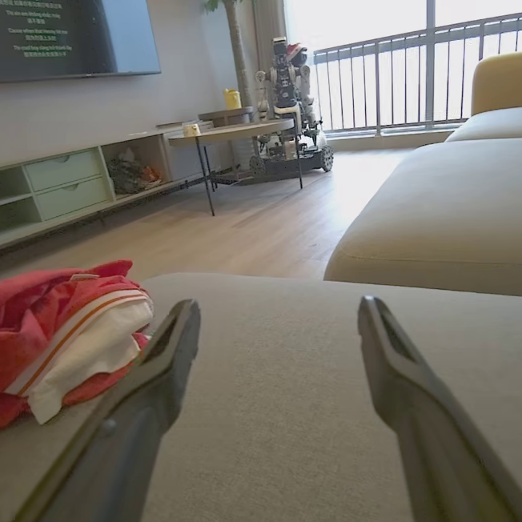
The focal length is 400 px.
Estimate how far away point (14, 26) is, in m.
1.918
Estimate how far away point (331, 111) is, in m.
3.612
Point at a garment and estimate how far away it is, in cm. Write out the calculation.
Location: (22, 340)
Edges: (4, 280), (40, 424)
Size in pixels = sqrt((40 - 4)^2 + (424 - 280)^2) = 148 px
Actual size: about 11.9 cm
Distance from the camera = focal length * actual size / size in pixels = 400 * 11.9 / 148 = 32.2 cm
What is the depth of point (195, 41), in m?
2.995
